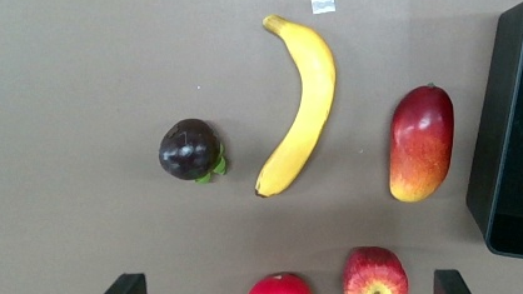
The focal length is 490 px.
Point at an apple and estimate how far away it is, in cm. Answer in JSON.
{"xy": [375, 283], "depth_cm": 47.8}
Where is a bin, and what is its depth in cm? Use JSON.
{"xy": [496, 106], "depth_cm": 47.3}
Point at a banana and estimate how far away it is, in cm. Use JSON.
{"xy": [302, 106], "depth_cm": 49.9}
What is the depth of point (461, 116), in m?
0.53
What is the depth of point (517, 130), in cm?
52.7
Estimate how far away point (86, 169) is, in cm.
53.1
